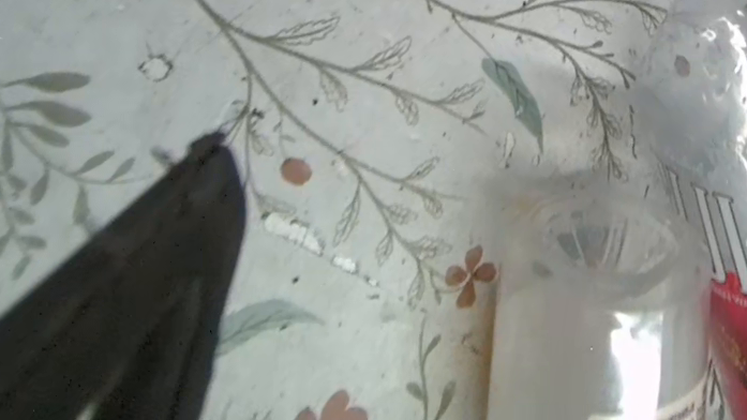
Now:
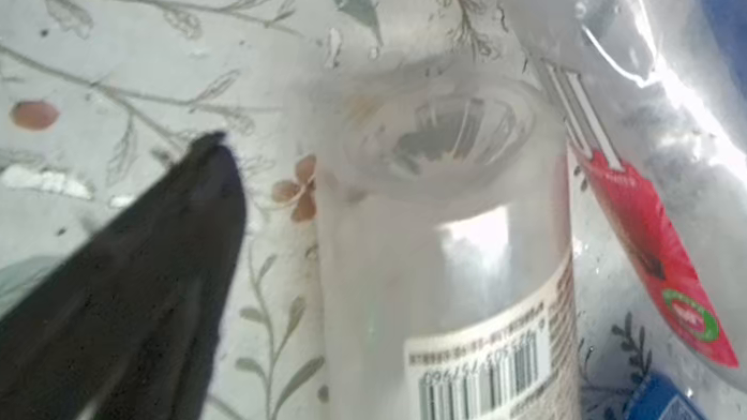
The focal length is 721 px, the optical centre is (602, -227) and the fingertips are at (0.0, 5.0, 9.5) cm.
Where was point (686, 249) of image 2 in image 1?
out of view
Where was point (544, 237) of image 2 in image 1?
[690, 347]
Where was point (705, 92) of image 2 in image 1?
out of view
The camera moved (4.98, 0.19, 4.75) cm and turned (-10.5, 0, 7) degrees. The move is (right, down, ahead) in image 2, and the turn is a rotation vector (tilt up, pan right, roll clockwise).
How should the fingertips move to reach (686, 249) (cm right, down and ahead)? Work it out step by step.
In image 1: out of view, so can't triangulate
Depth ≈ 17.4 cm
Right of the camera ≈ 2.1 cm
Down from the camera ≈ 10.8 cm
Offset = (right, down, depth) - fingertips = (2.1, 10.8, 17.4) - (0.0, 5.0, 9.5) = (2.1, 5.8, 7.9) cm
If I closed now, would that point be between the fingertips? no
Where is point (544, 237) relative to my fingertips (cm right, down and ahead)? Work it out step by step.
In image 1: (690, 347)
Lens distortion: small
Without the rotation = (690, 347) rotated by (10.5, 0, -7) degrees = (734, 144)
Disparity in x = 734 - 544 = 190 px
Pixels from centre = 734 - 602 = 132 px
Depth = (focal length * move right - pixels from centre * move ahead) / disparity = (721 * 4.98 - 132 * 4.75) / 190 = (3590.58 - 627) / 190 = 2963.58 / 190 = 15.6 cm
Right of the camera ≈ -1.2 cm
Down from the camera ≈ 9.4 cm
Offset = (right, down, depth) - fingertips = (-1.2, 9.4, 15.6) - (0.0, 5.0, 9.5) = (-1.2, 4.4, 6.1) cm
If I closed now, would that point be between the fingertips? no
